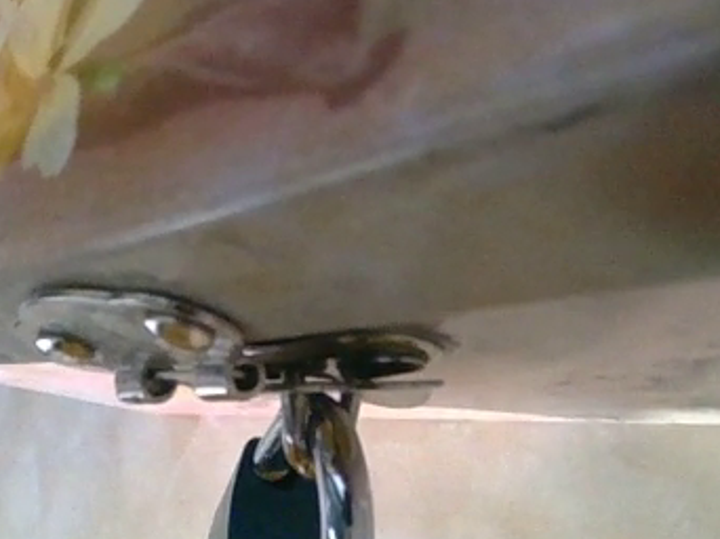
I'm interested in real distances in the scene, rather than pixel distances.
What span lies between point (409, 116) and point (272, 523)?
0.057m

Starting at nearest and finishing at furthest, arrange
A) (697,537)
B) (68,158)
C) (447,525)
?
(68,158), (697,537), (447,525)

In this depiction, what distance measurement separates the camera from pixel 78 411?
0.677ft

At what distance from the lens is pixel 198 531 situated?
6.38 inches

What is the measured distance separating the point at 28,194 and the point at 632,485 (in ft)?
0.276

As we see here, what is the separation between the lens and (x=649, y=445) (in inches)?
4.29

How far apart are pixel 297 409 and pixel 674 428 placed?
54 mm

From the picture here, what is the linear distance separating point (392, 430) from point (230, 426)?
42 mm

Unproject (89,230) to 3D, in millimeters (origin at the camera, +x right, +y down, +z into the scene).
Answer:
(-17, -3, 52)

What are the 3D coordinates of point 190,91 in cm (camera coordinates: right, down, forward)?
(-1.0, -1.1, 4.9)

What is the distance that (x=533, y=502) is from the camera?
0.117m

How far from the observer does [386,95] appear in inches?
1.53

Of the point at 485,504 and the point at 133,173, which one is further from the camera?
the point at 485,504

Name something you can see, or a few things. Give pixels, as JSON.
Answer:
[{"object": "small metal hasp", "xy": [224, 335]}]

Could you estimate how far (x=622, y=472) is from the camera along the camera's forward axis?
0.362 feet

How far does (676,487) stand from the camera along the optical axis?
105mm

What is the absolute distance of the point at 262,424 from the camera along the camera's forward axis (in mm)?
158
